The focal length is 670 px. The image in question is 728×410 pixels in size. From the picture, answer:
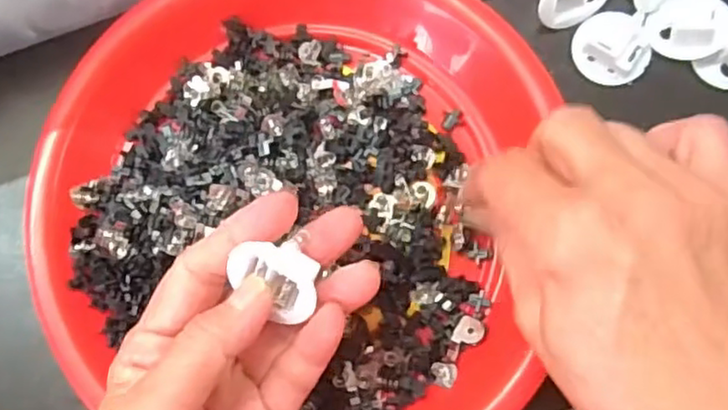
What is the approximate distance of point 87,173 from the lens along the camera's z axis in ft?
0.97

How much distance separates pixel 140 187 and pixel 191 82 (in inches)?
2.16

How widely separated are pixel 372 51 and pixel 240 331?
0.15 metres

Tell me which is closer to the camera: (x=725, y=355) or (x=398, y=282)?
(x=725, y=355)

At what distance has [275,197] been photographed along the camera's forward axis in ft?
0.73

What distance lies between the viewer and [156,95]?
306 mm

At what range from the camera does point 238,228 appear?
0.22m

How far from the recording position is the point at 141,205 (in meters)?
0.29

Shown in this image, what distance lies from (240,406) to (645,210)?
148 millimetres

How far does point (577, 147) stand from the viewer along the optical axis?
0.23m

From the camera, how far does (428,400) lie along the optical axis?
0.920ft

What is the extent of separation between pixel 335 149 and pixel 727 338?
0.16 meters

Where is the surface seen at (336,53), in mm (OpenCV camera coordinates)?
(-13, -69, 311)

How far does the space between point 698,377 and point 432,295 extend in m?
0.12

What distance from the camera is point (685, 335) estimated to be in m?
0.20

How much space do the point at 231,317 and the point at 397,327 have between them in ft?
0.32

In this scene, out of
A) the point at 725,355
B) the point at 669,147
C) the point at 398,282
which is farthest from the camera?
the point at 398,282

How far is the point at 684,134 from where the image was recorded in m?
0.24

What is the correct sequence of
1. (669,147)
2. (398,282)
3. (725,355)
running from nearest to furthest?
(725,355) < (669,147) < (398,282)

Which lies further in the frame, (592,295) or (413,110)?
(413,110)

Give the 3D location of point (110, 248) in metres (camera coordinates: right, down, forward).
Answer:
(-0.112, 0.019, 0.288)

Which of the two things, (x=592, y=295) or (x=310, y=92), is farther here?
(x=310, y=92)

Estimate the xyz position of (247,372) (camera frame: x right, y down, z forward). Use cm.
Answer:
(-4.3, 6.1, 24.0)
